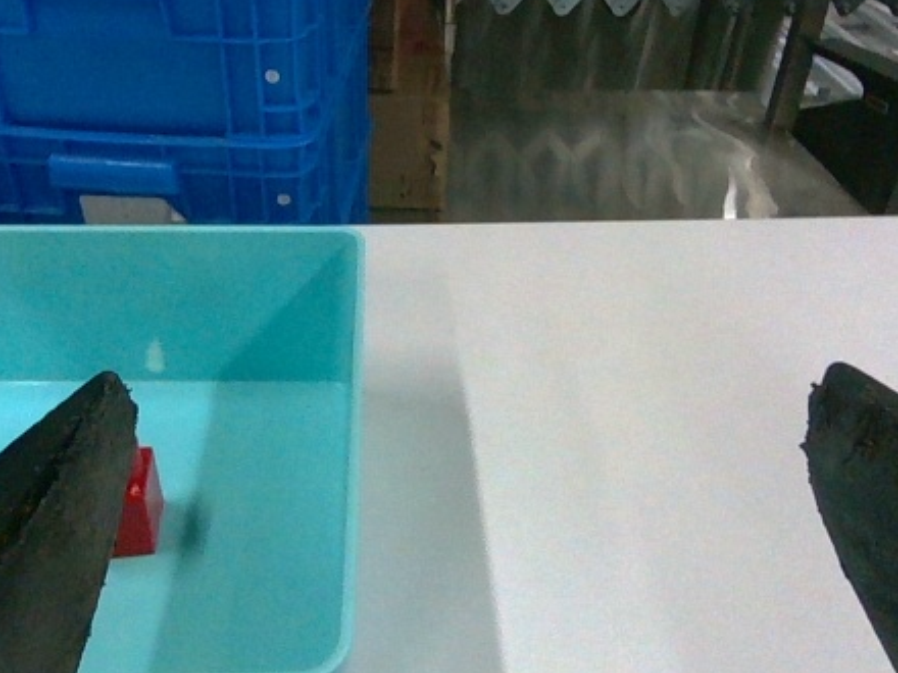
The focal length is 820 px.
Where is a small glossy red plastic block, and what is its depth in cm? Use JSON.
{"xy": [141, 512], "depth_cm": 35.7}
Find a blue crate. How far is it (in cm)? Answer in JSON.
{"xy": [205, 33], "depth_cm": 60.6}
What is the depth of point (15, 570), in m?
0.072
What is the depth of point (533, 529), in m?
0.399
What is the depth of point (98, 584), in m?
0.092
